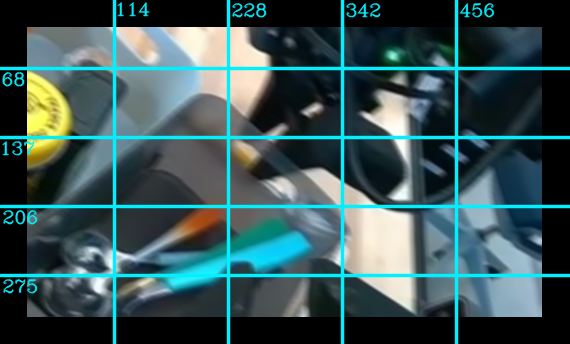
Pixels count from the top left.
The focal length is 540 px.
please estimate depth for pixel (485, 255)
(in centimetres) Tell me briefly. It's about 211.2 centimeters away.
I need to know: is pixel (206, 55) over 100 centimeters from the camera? No
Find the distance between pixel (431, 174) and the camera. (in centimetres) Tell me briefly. Around 90.4 centimeters.
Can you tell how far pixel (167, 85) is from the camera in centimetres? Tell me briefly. Maybe 38.1 centimeters.
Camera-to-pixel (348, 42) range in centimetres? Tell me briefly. Pixel (348, 42) sits about 33.0 centimeters away.
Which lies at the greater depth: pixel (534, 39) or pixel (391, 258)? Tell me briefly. Pixel (391, 258).
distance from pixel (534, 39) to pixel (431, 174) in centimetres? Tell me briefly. It comes to 63.8 centimeters.
